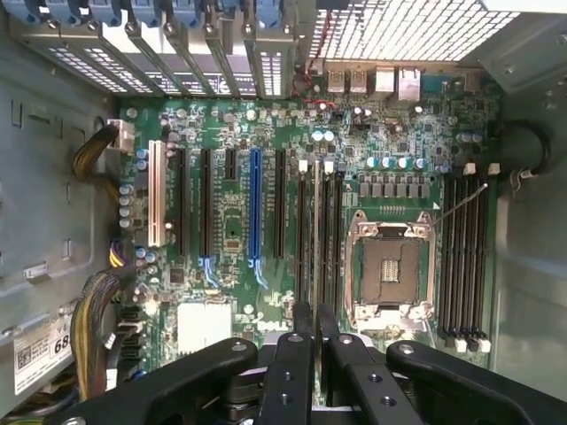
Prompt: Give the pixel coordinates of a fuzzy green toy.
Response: Fuzzy green toy not found.

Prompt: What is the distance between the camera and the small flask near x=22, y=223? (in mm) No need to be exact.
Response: Not in view.

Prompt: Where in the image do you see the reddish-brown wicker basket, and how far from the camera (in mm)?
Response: Not visible.

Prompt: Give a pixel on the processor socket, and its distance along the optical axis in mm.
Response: x=390, y=266, 296 mm

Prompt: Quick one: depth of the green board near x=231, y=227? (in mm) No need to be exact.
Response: Approximately 293 mm.

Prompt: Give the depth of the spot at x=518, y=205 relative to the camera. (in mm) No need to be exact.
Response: Approximately 275 mm.

